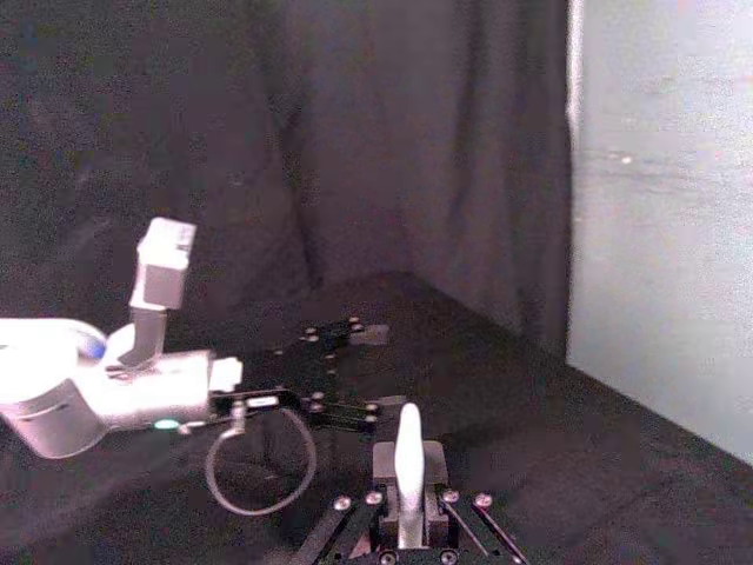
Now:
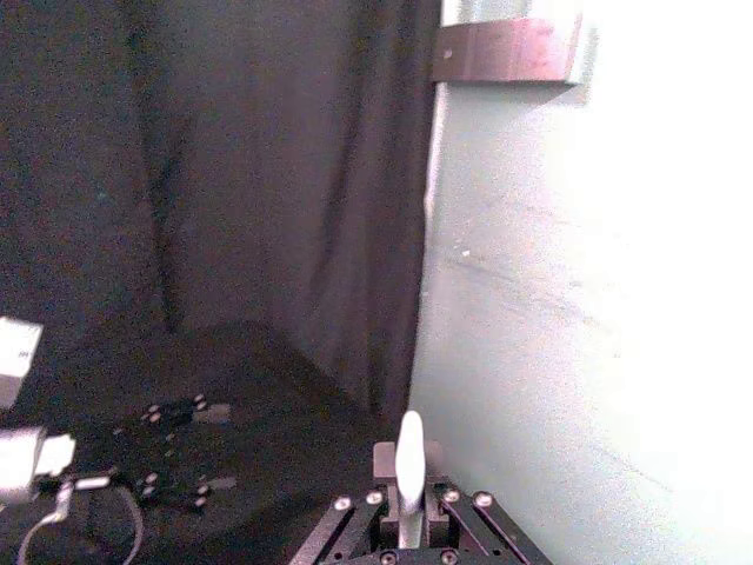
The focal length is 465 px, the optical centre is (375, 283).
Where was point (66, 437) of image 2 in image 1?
[233, 359]
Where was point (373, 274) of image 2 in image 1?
[514, 204]
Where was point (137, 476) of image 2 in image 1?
[303, 394]
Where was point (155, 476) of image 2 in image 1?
[321, 394]
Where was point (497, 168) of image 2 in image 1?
[659, 44]
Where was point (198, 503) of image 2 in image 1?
[368, 420]
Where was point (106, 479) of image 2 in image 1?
[274, 398]
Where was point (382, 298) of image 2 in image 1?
[528, 229]
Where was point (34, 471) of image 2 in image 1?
[209, 388]
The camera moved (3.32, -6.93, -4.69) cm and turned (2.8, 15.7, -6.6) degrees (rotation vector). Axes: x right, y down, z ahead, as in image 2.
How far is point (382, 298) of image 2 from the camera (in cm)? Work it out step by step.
Match in image 1: (528, 229)
Lens distortion: small
Without the rotation = (528, 229) rotated by (-2.8, -15.7, 6.6) degrees = (399, 264)
Disparity in y = 264 - 298 = -34 px
Pixels from centre = 264 - 283 = -19 px
Depth = (focal length · move down - pixels from centre · move ahead) / disparity = (465 · (-6.93) - (-19) · (-4.69)) / (-34) = (-3222.45 - 89.11) / (-34) = -3311.56 / (-34) = 97.4 cm
